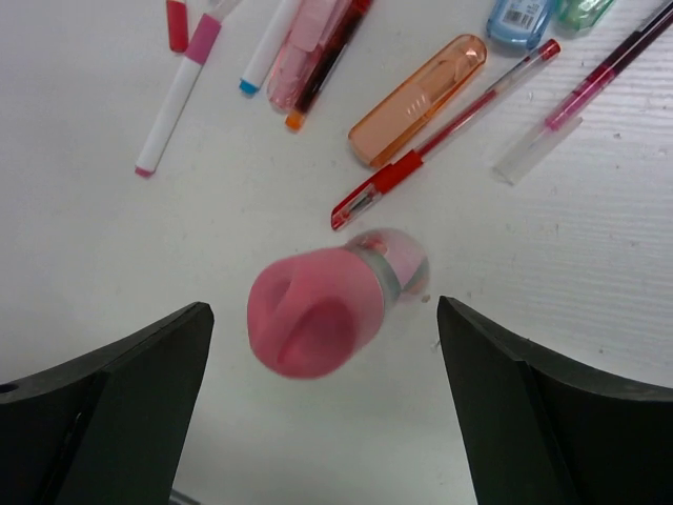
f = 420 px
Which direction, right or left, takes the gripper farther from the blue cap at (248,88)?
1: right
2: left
1: right
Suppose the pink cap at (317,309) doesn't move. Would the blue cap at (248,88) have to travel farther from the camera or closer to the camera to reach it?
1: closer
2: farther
1: closer
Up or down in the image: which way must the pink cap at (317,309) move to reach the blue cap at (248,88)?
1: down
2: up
2: up
